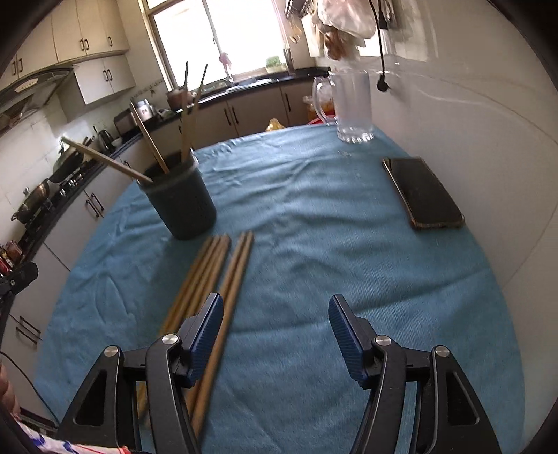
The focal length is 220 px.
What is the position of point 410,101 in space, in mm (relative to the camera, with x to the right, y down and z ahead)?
(341, -352, 372)

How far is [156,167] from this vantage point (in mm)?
247

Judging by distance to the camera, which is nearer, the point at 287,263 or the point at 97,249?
the point at 287,263

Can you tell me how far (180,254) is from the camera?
0.258 meters

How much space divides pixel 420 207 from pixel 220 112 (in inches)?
55.99

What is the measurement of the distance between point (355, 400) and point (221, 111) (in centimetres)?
154.8

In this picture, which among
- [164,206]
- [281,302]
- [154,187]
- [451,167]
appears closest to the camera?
[281,302]

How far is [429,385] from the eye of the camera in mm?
49

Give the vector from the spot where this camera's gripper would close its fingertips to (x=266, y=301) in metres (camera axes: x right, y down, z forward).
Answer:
(-0.009, 0.018, 0.059)

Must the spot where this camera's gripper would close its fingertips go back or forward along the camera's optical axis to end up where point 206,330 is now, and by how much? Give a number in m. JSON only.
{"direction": "back", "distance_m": 0.041}

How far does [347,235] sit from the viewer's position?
8.68 inches

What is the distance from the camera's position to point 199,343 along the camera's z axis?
7.8 centimetres

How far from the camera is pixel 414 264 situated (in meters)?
0.175

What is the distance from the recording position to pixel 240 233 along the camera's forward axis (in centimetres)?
25.9

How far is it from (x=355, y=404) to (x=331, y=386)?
0.91 inches

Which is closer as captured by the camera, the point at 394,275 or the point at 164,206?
the point at 394,275

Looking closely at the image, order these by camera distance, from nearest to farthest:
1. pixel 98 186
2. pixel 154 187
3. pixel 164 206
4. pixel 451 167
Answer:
pixel 154 187 < pixel 164 206 < pixel 451 167 < pixel 98 186

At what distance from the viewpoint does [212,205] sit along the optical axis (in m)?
0.285

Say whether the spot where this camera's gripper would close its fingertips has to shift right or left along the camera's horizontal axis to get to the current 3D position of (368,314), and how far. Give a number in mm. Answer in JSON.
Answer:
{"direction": "right", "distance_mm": 75}

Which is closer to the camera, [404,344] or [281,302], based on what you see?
[404,344]

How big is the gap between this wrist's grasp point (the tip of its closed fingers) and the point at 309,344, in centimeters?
5.6

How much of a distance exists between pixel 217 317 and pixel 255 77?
1.976 metres

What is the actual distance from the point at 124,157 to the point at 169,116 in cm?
51.8

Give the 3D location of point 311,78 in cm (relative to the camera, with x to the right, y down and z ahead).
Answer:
(22.6, -102.5, 104.9)

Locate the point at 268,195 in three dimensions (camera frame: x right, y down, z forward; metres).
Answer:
(-0.010, -0.065, 0.301)

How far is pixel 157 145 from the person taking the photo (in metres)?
1.371

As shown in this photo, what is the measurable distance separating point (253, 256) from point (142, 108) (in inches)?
68.68
